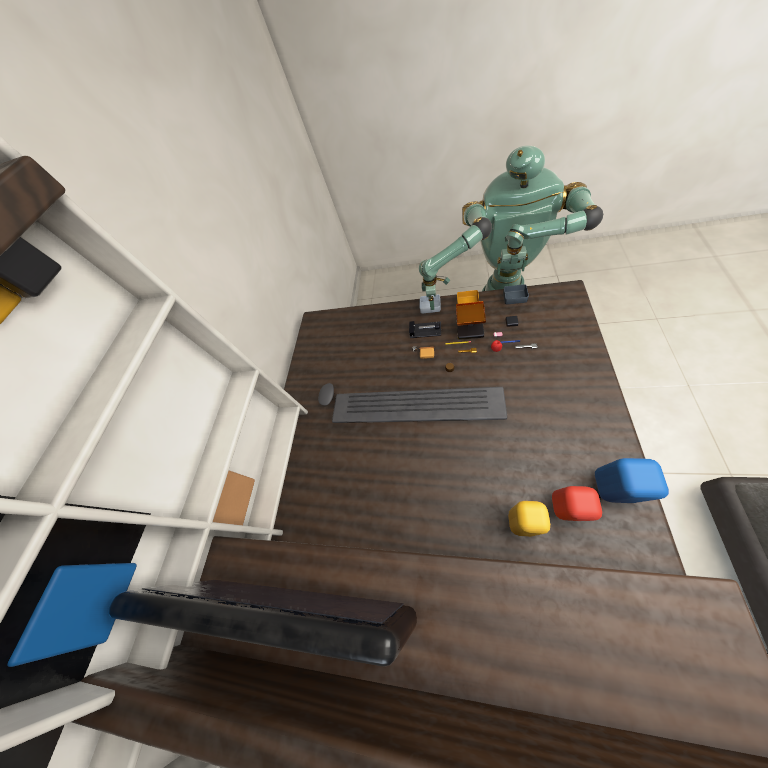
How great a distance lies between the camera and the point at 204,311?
1262mm

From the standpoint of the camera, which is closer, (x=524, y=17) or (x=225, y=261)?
(x=225, y=261)

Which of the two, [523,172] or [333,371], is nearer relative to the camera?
[523,172]

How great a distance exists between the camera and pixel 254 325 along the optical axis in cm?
157.7

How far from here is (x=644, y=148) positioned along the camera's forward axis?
7.347ft

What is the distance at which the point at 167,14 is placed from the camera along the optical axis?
1159mm

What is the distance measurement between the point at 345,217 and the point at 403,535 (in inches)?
111.23

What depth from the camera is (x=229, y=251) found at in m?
1.42

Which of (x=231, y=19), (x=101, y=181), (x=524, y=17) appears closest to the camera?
(x=101, y=181)

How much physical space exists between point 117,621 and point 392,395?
1217mm

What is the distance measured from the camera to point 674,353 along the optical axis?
7.166 feet

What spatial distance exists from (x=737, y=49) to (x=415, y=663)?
358.9 cm

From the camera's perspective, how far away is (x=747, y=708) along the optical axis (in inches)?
25.85

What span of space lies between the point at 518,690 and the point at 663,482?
0.75 metres

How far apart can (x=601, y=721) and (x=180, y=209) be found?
2041mm

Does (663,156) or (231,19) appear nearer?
(231,19)

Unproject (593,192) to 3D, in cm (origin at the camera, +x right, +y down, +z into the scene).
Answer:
(179.1, -163.8, 253.1)

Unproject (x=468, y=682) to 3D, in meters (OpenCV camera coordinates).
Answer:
(0.222, 0.784, 0.777)

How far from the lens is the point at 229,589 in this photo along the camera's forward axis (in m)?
0.89

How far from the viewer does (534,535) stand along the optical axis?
103.2cm

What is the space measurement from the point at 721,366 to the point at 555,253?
157.8cm

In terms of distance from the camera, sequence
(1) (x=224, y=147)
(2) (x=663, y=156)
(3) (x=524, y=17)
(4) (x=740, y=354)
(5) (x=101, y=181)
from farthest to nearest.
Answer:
(2) (x=663, y=156) → (4) (x=740, y=354) → (3) (x=524, y=17) → (1) (x=224, y=147) → (5) (x=101, y=181)

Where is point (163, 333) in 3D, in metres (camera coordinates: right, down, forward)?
(-0.725, -0.166, 0.973)
